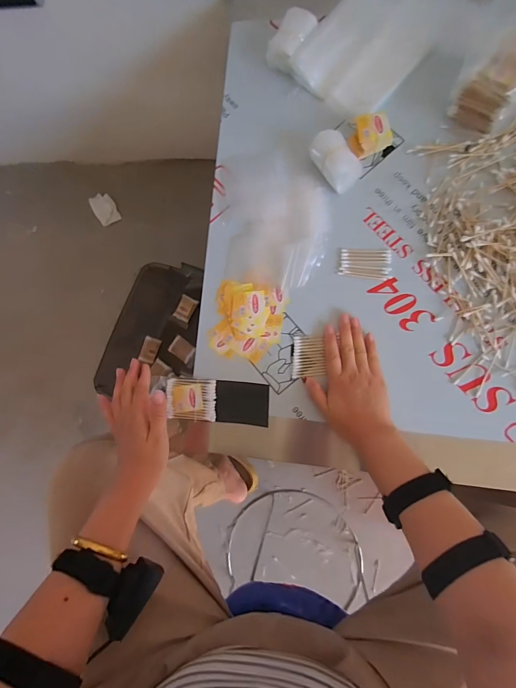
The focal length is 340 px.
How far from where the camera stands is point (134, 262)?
1.159 m

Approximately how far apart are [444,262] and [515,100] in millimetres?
219

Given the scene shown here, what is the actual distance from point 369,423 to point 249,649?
11.91 inches

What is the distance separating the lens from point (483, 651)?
10.06 inches

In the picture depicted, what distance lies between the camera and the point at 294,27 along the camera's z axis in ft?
1.788

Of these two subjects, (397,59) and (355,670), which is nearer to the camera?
(355,670)

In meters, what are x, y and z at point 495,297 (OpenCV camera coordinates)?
(0.330, -0.065, 0.472)

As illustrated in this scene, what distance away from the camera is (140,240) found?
1152 mm

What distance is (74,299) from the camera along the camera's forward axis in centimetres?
128.8

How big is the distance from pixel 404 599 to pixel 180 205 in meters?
1.184

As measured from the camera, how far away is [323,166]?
0.512 metres

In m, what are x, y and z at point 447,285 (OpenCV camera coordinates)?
(0.271, -0.084, 0.486)

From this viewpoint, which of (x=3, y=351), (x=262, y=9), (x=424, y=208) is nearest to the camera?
(x=424, y=208)

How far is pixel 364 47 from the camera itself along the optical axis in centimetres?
54.5

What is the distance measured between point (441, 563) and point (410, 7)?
776mm

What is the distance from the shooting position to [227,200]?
22.01 inches

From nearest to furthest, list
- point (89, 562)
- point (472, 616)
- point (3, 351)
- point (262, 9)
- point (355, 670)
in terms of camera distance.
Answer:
point (472, 616)
point (89, 562)
point (355, 670)
point (262, 9)
point (3, 351)

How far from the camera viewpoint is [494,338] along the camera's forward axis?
46.8 centimetres

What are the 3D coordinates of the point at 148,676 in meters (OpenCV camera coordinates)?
(-0.122, 0.371, 0.379)

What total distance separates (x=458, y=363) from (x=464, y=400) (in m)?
0.051

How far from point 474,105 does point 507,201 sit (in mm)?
142

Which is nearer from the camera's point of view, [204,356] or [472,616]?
[472,616]
